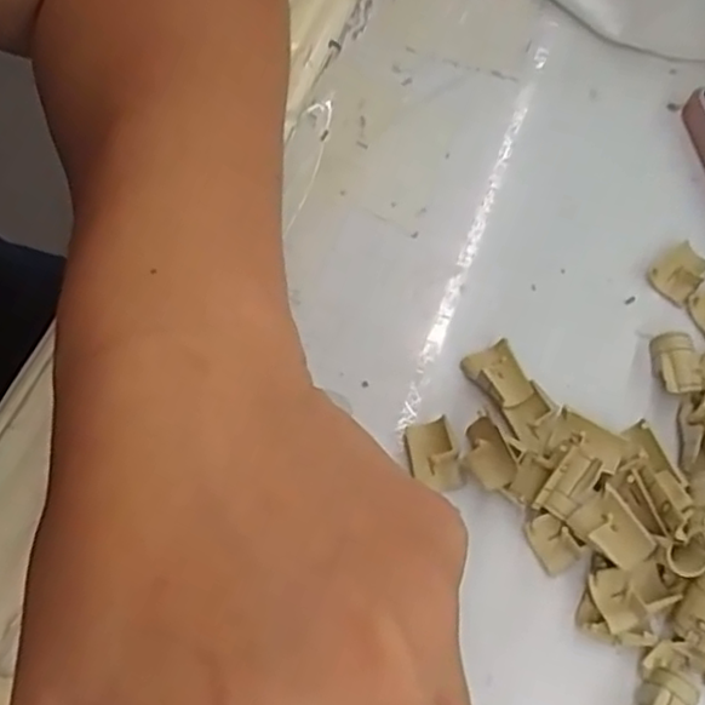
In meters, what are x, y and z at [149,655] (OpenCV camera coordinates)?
(-0.030, 0.045, 0.119)

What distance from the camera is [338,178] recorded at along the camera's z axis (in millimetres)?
257

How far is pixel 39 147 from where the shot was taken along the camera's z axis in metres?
1.080

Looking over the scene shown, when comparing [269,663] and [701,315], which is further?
[701,315]

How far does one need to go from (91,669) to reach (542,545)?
0.424ft

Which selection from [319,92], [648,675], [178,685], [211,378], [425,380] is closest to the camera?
[178,685]

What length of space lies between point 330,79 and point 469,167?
0.060 meters

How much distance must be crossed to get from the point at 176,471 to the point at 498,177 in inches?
6.55

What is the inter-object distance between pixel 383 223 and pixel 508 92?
0.229ft

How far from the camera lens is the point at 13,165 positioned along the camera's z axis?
1094 mm

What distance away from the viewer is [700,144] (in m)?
0.262

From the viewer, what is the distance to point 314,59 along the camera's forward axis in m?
0.270

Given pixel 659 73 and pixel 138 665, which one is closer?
pixel 138 665

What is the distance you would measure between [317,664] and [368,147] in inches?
7.33

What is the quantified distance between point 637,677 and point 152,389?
0.146 m

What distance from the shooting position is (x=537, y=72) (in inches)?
10.99

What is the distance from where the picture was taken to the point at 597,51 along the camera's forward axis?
280mm

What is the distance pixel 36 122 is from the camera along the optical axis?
1066mm

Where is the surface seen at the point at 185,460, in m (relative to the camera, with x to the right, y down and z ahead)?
(-0.029, 0.019, 0.138)

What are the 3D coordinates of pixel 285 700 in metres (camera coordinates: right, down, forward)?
(-0.010, 0.049, 0.114)

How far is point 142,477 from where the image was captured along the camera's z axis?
13.6 cm

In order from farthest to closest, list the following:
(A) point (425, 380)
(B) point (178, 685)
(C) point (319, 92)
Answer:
(C) point (319, 92) → (A) point (425, 380) → (B) point (178, 685)

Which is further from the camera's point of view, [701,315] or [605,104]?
[605,104]
